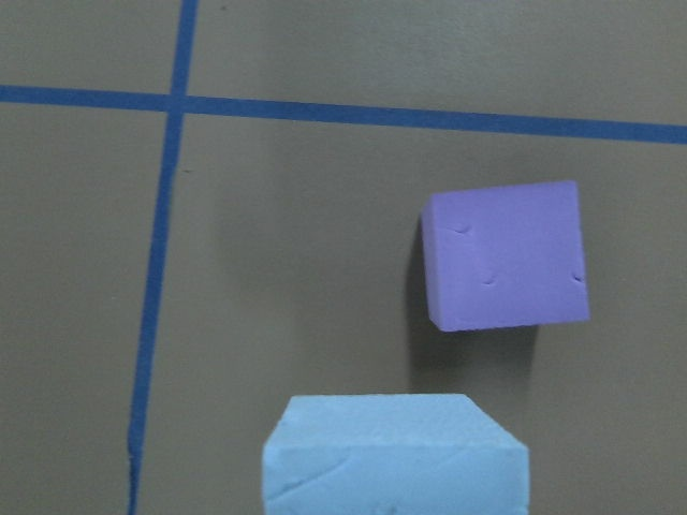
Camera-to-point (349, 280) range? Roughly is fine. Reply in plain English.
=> 27 cm or so.
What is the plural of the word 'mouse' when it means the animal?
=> The plural of 'mouse' is 'mice'.
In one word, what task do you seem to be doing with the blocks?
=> Stacking
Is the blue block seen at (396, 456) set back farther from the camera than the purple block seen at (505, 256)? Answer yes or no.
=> No
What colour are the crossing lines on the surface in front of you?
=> The crossing lines are blue.
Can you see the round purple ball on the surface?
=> The purple object I can see is a block with flat sides, not a round ball.
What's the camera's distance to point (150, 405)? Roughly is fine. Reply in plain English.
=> The depth is 28 cm.
